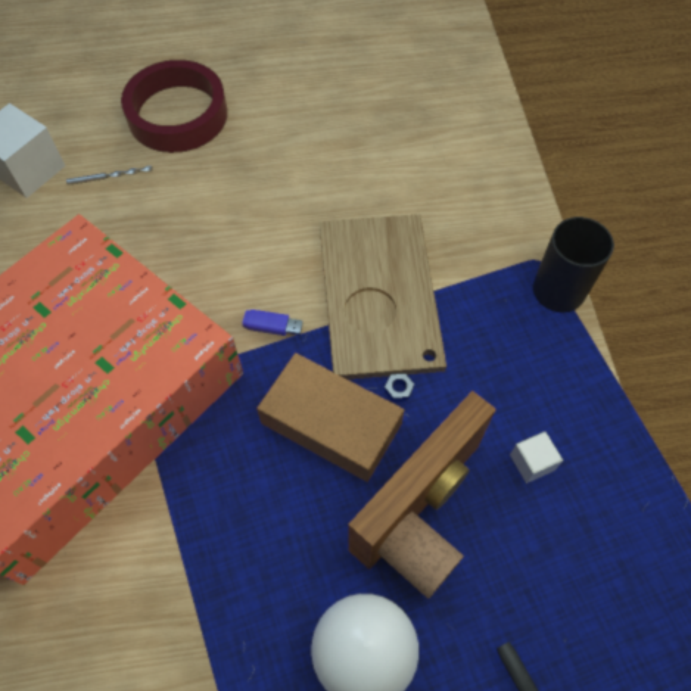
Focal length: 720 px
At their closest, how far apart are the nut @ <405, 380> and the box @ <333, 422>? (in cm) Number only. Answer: 1.3
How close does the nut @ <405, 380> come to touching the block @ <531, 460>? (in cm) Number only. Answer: 8.7
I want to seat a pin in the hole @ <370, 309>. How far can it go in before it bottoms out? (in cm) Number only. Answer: 0.5
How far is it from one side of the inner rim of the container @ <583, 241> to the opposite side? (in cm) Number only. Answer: 4.3
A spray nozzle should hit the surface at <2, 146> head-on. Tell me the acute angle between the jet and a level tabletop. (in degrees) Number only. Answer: 89
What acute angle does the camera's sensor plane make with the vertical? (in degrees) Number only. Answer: 61
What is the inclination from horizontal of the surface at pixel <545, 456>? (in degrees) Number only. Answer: 1
